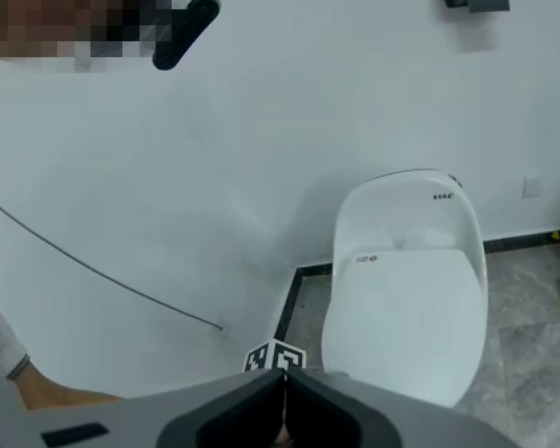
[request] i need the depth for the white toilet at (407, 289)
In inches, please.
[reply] Its depth is about 16.4 in.
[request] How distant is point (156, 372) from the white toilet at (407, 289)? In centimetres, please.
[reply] That's roughly 76.9 cm.
